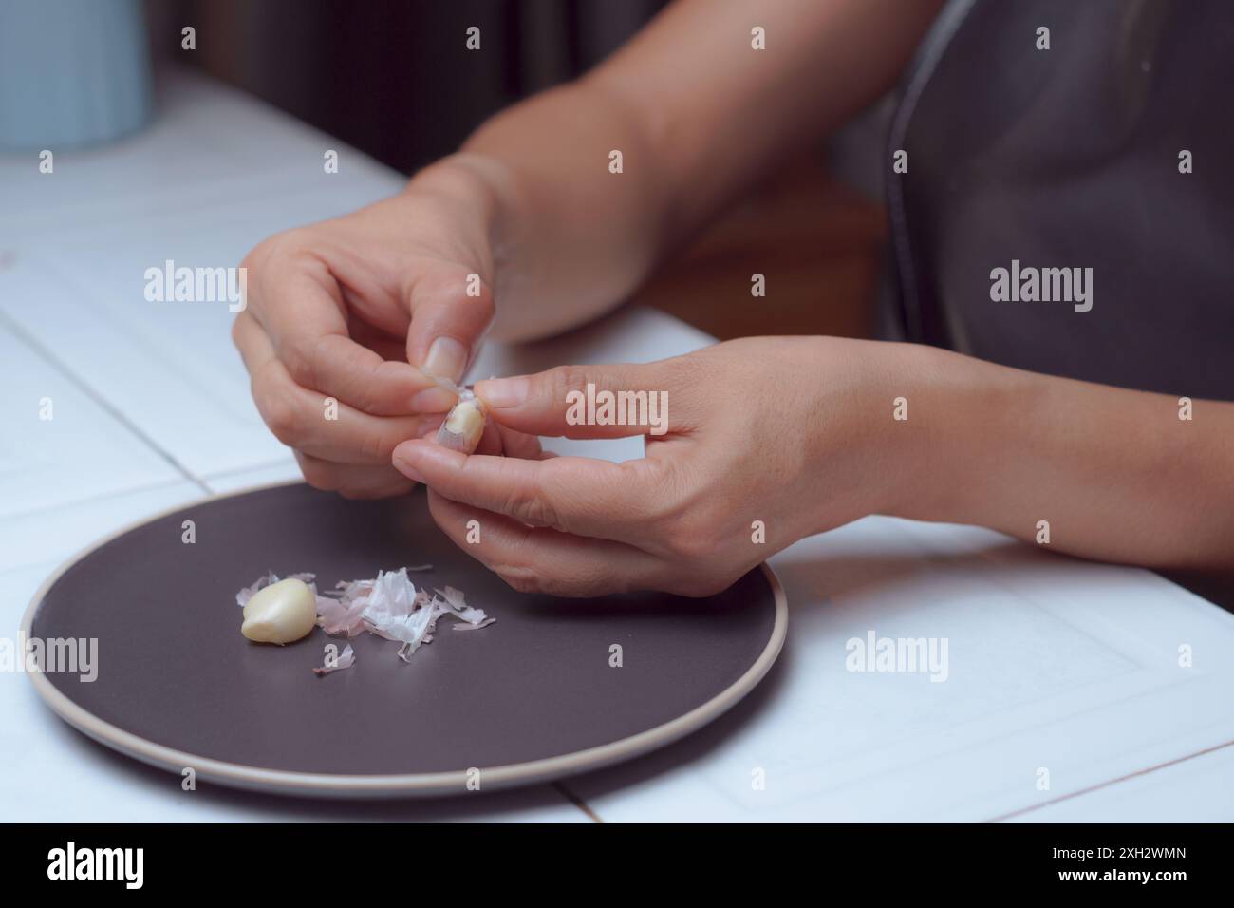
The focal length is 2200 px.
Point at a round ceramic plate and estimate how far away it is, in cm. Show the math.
Position in the image: (381, 701)
Edges: (23, 627), (757, 682)
Span in pixels = sqrt((757 - 23)^2 + (682 - 627)^2) = 736 px
Real span ≈ 21.5 cm
Distance = focal length * real span / span in pixels = 2200 * 21.5 / 736 = 64.3 cm
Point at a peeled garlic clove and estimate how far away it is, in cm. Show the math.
Position in the image: (280, 613)
Edges: (239, 632), (316, 596)
Span in pixels = sqrt((316 - 239)^2 + (632 - 596)^2) = 85 px
Real span ≈ 2.5 cm
Distance = focal length * real span / span in pixels = 2200 * 2.5 / 85 = 64.7 cm
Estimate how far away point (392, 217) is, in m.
0.787
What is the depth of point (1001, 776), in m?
0.617
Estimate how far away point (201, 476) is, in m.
0.796
